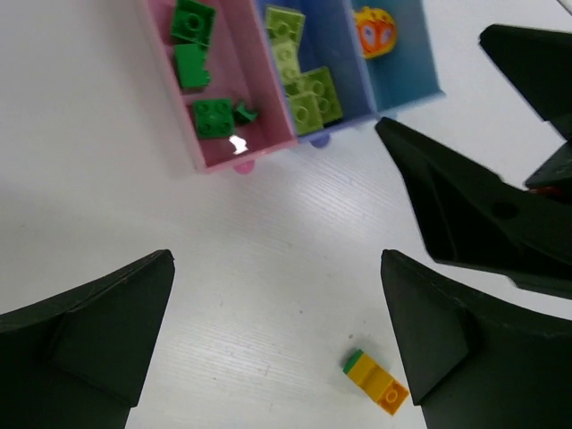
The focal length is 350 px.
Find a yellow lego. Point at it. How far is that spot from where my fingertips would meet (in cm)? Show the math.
Where the fingertips would meet: pixel (274, 257), depth ≈ 14.9 cm
Yellow lego: pixel (382, 388), depth ≈ 35.6 cm
Ahead = object depth - fingertip depth = 35.6 - 14.9 = 20.7 cm
Right of the fingertips ≈ 10.2 cm
Down from the fingertips ≈ 15.7 cm
Straight-line distance = √(ahead² + right² + down²) = √(20.7² + 10.2² + 15.7²) = 27.9 cm
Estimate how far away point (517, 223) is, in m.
0.12
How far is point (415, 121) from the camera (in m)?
0.39
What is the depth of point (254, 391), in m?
0.36
